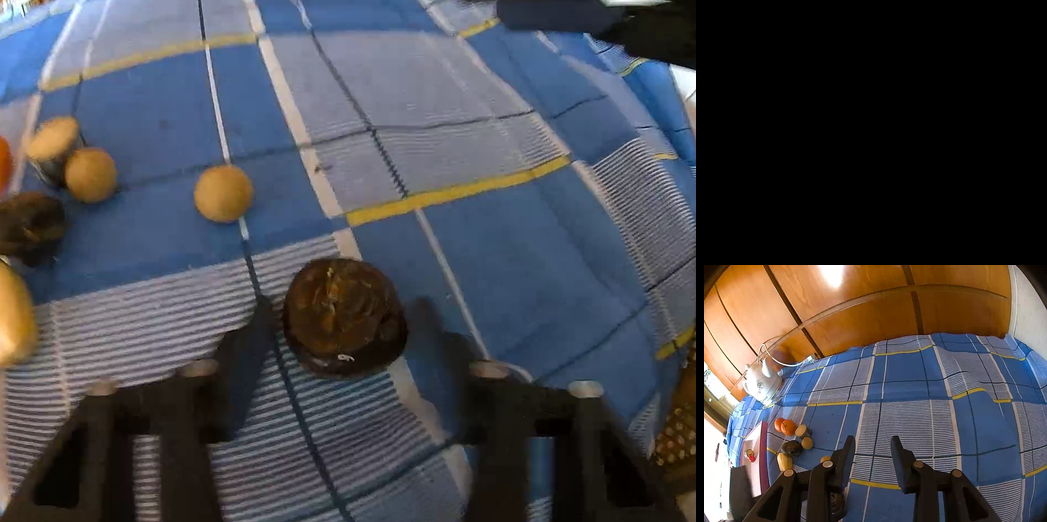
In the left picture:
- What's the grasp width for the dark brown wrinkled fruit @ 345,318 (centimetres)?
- 4.1 cm.
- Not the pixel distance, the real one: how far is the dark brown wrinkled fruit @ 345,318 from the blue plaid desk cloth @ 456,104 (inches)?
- 6.6 in.
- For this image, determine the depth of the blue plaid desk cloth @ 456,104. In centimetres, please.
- 21.1 cm.
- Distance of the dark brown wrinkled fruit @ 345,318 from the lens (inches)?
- 4.1 in.
